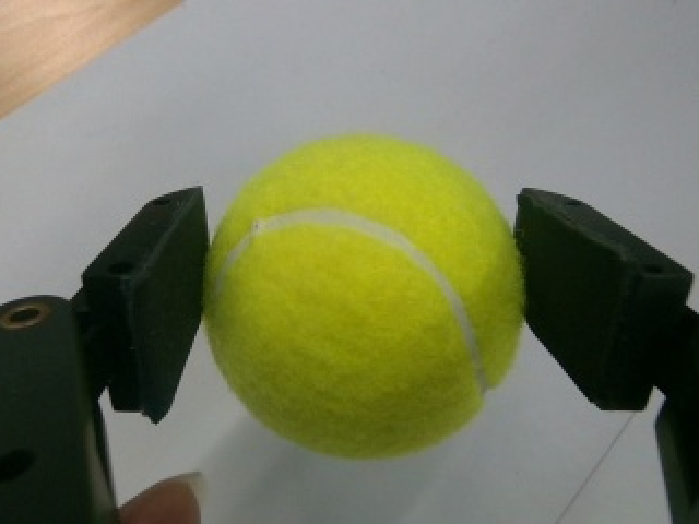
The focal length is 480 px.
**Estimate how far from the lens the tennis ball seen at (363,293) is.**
Estimated at 7.1 cm.

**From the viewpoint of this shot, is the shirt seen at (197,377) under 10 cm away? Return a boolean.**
I'd need a view that shows the shirt, and this one doesn't.

